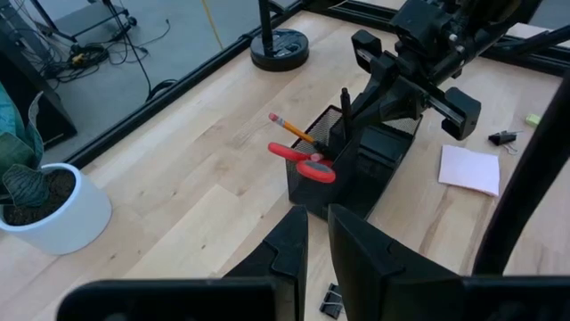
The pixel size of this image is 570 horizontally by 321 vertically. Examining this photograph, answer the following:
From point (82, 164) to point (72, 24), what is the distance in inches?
107.28

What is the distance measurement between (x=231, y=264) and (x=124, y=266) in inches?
5.40

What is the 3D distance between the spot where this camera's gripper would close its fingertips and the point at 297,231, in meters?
0.030

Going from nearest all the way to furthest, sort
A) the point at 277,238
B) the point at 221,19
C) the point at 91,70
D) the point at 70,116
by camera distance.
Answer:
1. the point at 277,238
2. the point at 70,116
3. the point at 91,70
4. the point at 221,19

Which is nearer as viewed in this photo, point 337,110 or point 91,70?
point 337,110

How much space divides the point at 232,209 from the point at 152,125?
0.244 meters

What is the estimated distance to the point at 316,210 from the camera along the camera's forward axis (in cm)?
37.8

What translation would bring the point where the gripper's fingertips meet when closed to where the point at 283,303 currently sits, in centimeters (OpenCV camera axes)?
(-1.1, 0.0, -6.9)

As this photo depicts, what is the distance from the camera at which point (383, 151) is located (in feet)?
1.466

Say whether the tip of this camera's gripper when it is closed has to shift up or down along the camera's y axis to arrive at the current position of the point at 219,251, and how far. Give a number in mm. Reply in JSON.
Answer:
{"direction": "down", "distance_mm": 93}

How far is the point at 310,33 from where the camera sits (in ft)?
2.254

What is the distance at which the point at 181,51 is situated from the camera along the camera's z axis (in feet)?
7.561

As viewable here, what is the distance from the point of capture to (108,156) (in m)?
0.479

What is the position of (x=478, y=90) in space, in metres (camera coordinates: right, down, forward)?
(0.353, -0.134, 0.527)

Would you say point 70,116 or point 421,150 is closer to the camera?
point 421,150

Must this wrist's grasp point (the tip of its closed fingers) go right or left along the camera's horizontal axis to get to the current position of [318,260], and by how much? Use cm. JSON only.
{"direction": "right", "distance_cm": 2.8}

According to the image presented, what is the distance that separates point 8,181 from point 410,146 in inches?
19.61

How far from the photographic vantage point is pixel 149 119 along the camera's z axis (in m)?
0.530

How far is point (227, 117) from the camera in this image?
523 mm

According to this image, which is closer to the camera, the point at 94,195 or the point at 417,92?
the point at 417,92

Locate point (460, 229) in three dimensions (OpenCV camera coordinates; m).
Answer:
(0.220, 0.084, 0.365)

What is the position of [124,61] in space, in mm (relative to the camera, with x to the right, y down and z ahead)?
(-1291, -810, 2264)

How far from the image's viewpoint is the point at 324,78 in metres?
0.575

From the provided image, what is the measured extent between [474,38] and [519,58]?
360 mm

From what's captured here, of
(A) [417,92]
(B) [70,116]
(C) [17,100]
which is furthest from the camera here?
(B) [70,116]

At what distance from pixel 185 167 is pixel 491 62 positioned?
0.620 metres

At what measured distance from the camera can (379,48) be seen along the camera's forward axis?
1.184 feet
